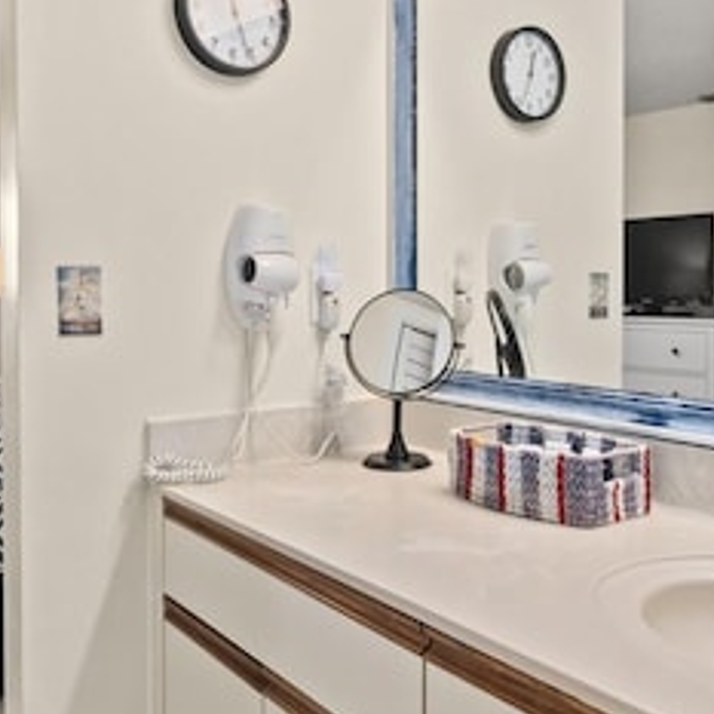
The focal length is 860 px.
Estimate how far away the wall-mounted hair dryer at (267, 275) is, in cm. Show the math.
Endpoints: (258, 205), (258, 330)
Physical size ≈ 25.3 cm
Apparent size = 330 - 205 = 125 px
Depth = focal length * physical size / apparent size = 860 * 25.3 / 125 = 174.1 cm
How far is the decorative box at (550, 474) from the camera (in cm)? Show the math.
Endpoints: (450, 459), (652, 489)
Physical size ≈ 32.6 cm
Apparent size = sqrt((652 - 450)^2 + (489 - 459)^2) = 204 px
Depth = focal length * physical size / apparent size = 860 * 32.6 / 204 = 137.4 cm
